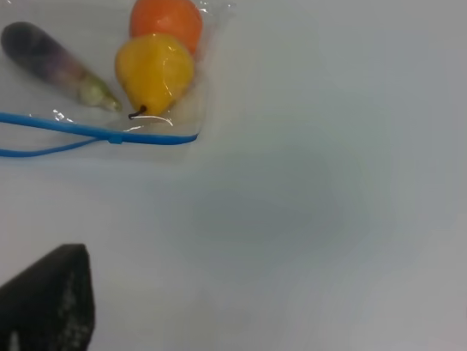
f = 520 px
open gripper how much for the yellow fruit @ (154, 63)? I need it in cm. About 7.2 centimetres
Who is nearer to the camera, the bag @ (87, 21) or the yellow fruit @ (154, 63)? The yellow fruit
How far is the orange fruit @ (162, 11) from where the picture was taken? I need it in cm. About 51.5 centimetres
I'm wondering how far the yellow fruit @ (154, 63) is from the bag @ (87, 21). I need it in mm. About 199 millimetres
